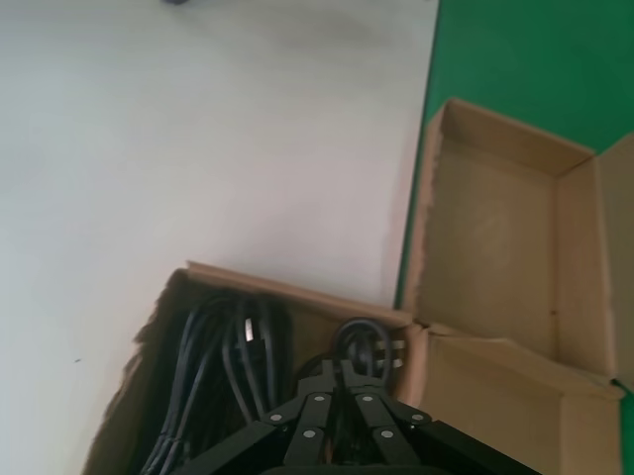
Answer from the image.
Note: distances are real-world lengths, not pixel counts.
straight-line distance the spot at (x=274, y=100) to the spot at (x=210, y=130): 7.8 centimeters
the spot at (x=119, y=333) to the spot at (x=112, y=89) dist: 23.4 centimeters
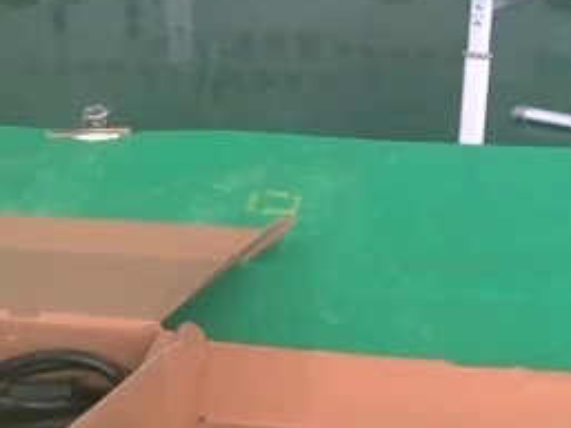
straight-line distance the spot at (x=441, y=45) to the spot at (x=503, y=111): 91.5 centimeters
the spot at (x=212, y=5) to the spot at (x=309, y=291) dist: 369.6 centimeters
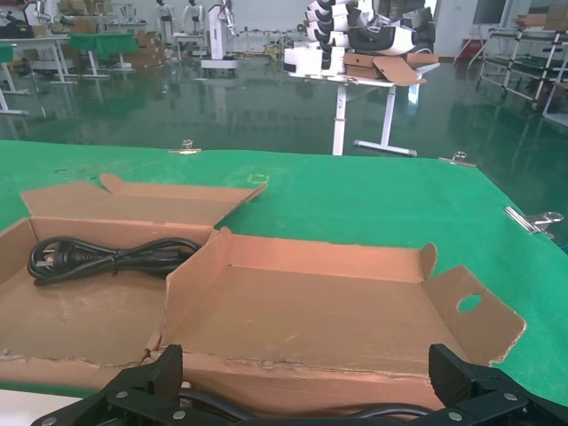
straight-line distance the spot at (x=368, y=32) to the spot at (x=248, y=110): 212.3 centimeters
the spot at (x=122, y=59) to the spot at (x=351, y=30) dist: 431.4 centimeters
